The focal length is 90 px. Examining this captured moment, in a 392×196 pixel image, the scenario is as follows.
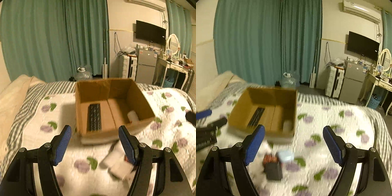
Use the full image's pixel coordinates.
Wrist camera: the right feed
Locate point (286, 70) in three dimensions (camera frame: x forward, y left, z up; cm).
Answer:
(226.5, 18.0, 70.0)

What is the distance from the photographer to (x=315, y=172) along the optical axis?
20.6 cm

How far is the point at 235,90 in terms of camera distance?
0.530 meters

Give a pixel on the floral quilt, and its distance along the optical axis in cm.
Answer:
(321, 153), 24.3 cm

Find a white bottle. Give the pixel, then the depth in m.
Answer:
(287, 126), 0.335 m

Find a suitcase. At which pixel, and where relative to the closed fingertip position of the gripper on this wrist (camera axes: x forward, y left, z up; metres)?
(334, 81), offset (1.412, -0.720, 0.344)

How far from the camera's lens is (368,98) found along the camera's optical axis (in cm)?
141.2

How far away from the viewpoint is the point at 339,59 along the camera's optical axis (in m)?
1.434

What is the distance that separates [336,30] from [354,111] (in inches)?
73.67

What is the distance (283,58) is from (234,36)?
4.499ft

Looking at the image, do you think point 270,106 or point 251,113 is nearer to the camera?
point 251,113

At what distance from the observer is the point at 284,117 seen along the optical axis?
1.281ft

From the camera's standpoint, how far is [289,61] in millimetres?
2137

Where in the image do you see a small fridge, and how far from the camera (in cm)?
[353, 81], 142.1 cm

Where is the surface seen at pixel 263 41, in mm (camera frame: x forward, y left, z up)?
(1374, 540, 1015)

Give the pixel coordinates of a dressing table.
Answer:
(384, 84)

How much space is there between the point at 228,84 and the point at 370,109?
1054 millimetres

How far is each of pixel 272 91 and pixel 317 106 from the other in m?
0.224

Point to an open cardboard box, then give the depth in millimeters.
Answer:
[244, 99], 345 millimeters

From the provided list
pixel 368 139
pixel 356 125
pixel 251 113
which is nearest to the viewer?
pixel 368 139

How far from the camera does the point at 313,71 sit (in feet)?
6.757

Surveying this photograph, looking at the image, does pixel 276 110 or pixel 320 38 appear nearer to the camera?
pixel 276 110

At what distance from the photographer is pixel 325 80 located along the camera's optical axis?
2017 mm
